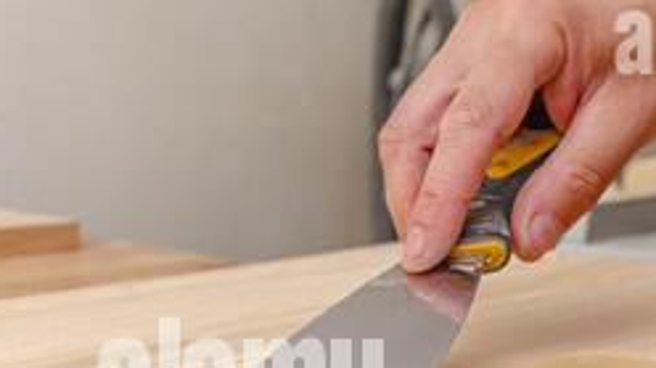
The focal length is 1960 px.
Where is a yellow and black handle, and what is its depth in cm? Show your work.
Pixel: (501, 197)
Endpoints: (469, 271), (543, 109)
Apparent size = √((543 − 469)² + (271 − 109)²) = 178 px
Real size ≈ 7.2 cm
Depth = focal length × real size ÷ apparent size = 1960 × 7.2 ÷ 178 = 79.3 cm
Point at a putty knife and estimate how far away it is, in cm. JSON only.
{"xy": [400, 313], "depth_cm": 74.3}
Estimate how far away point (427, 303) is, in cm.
74.9
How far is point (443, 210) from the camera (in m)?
0.766
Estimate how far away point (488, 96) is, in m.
0.772
